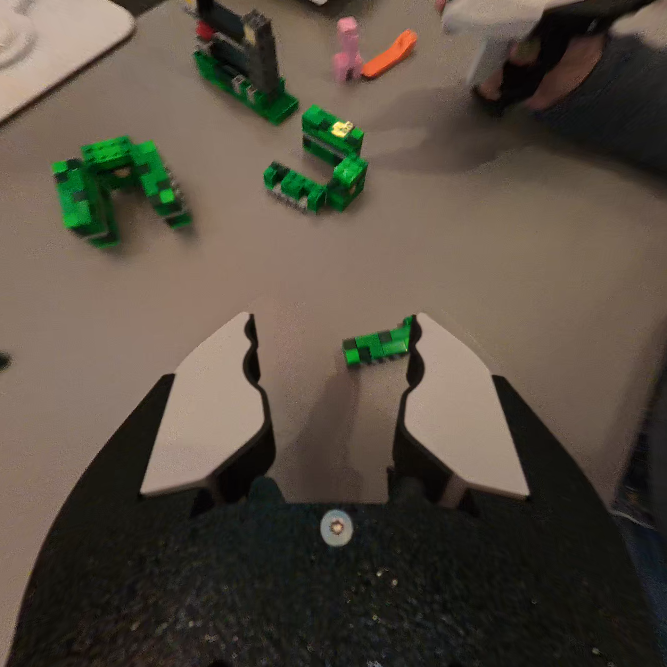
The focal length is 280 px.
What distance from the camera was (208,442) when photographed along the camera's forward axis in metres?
0.068

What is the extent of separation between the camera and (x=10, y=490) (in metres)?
0.163

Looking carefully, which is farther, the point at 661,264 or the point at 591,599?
the point at 661,264

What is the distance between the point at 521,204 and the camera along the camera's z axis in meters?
0.246

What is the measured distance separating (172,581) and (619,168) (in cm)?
41.6

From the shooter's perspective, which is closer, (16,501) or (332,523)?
(332,523)

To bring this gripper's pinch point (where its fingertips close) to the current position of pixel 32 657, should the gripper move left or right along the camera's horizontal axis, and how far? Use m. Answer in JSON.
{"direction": "left", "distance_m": 0.042}

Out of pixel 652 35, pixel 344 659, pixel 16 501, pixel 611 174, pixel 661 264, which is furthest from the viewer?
pixel 652 35

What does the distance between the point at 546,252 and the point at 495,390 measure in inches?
8.44

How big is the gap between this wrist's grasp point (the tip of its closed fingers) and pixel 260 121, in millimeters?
225

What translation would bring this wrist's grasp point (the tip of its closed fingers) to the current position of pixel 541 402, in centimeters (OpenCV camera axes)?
(14.5, 5.7, 5.1)

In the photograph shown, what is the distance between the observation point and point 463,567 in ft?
0.148

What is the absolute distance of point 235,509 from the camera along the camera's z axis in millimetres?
52

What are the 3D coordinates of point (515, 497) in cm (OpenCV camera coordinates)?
(3.8, 3.4, 5.8)

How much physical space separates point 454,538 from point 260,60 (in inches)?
12.32

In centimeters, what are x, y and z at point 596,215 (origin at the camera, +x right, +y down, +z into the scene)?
(23.2, -10.4, 24.7)

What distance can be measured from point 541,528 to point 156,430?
0.285 feet

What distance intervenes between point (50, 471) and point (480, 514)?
0.232 m

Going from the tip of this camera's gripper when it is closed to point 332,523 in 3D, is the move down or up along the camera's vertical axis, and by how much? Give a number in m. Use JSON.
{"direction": "down", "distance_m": 0.044}

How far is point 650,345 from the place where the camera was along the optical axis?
0.698ft

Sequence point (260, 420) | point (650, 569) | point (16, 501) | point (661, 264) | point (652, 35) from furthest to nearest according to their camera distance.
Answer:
point (652, 35) → point (661, 264) → point (650, 569) → point (16, 501) → point (260, 420)

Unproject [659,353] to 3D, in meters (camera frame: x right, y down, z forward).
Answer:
(0.245, 0.015, 0.211)

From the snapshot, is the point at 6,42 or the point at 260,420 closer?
the point at 260,420

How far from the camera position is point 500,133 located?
26.9 centimetres

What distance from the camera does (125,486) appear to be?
0.194 ft

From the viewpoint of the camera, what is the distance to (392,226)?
232 millimetres

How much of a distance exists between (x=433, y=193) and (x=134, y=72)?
0.299 m
